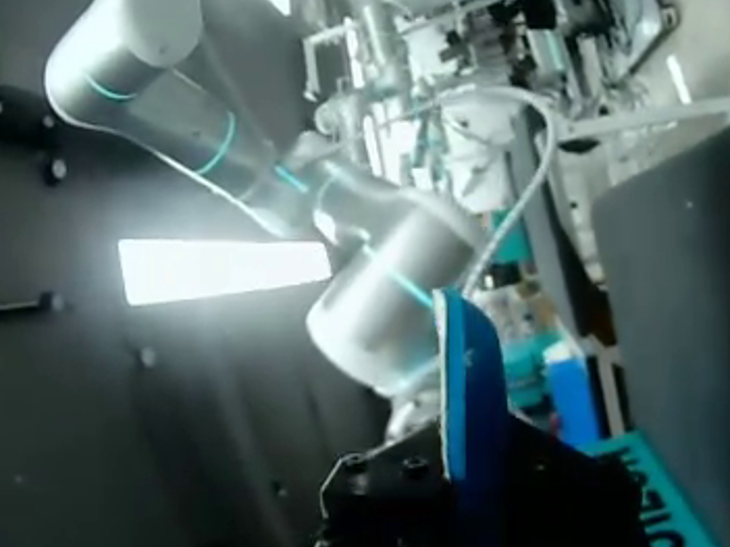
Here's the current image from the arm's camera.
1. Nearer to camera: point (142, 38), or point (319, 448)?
point (142, 38)
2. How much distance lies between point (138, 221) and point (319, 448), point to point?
2.64 metres
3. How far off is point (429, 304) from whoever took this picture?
0.35 metres
